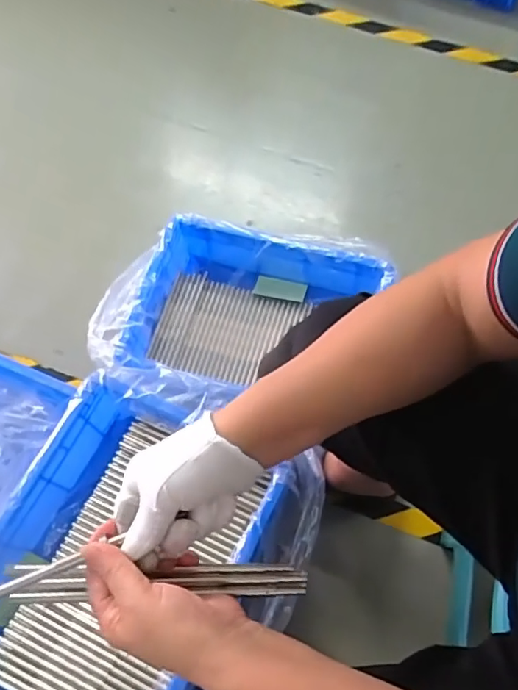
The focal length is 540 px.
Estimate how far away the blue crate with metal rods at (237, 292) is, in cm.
94.2
